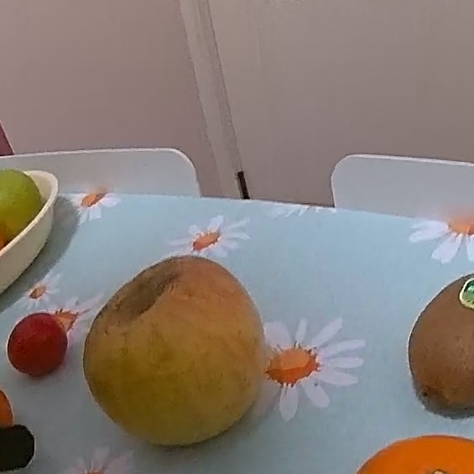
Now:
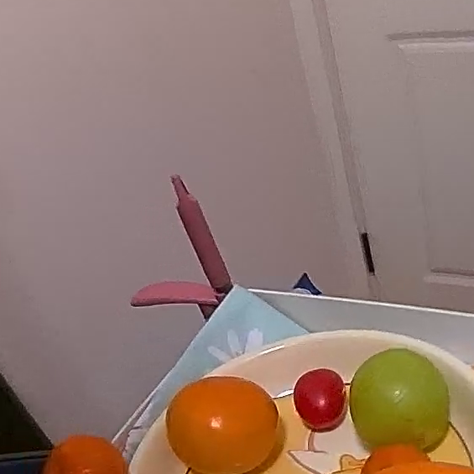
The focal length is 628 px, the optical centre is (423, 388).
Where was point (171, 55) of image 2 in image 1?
[49, 10]
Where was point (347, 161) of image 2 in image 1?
[223, 105]
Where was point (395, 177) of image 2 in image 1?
[263, 118]
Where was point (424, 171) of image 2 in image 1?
[287, 111]
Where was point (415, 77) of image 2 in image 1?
[276, 24]
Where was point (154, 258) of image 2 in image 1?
hidden
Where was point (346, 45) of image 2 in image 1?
out of view
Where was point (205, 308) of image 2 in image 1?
hidden
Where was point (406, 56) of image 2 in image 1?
[268, 5]
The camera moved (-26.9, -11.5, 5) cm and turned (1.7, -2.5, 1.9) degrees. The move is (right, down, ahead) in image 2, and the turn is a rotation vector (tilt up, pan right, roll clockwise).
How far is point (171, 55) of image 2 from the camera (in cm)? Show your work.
In image 1: (49, 10)
Lens distortion: too large to triangulate
Depth ≈ 83.3 cm
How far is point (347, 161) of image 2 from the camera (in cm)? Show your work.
In image 1: (223, 105)
Lens distortion: too large to triangulate
Depth ≈ 131.0 cm
